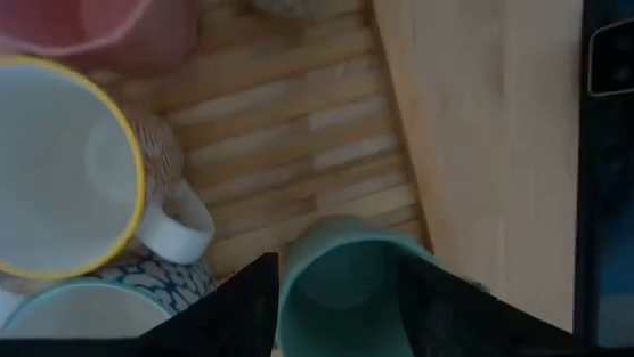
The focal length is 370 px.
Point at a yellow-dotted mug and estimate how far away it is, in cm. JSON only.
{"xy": [63, 160], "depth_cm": 21.0}
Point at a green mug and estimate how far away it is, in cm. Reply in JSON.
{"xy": [342, 337], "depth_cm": 23.5}
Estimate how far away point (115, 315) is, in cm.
16.1
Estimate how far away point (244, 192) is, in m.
0.258
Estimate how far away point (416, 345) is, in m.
0.092
